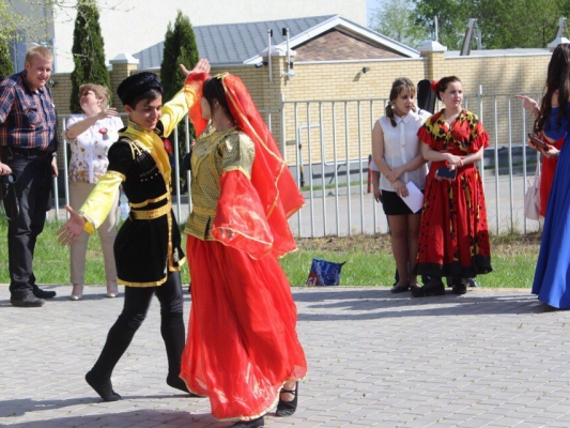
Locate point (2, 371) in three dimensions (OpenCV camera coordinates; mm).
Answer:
(-1833, 1024, 6513)

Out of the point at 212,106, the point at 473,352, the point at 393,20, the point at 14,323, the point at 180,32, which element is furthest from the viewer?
the point at 393,20

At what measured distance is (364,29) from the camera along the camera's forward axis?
30.8 metres

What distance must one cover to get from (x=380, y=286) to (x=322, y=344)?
2.51m

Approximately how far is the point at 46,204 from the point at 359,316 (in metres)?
2.96

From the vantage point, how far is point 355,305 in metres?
8.41

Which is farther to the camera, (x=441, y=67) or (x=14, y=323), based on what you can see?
(x=441, y=67)

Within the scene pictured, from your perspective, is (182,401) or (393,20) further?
(393,20)

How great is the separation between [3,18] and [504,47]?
5077 centimetres

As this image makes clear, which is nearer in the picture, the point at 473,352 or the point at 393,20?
the point at 473,352

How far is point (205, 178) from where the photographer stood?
17.1ft

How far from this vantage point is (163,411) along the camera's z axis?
215 inches

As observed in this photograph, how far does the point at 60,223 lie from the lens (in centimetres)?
1352

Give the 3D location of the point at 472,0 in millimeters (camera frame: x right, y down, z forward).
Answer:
(13013, -14835, 69861)

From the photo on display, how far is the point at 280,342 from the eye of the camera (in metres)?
5.05

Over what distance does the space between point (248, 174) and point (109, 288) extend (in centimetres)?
435

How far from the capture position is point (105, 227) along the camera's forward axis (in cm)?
882

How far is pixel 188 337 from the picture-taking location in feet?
17.2

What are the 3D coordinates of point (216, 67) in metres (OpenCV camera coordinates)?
(-1.74, -3.71, 25.52)

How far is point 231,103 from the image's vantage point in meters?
5.09

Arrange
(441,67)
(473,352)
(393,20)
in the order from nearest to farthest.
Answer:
(473,352) → (441,67) → (393,20)

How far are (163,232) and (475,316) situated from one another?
310 centimetres

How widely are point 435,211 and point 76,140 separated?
10.3ft
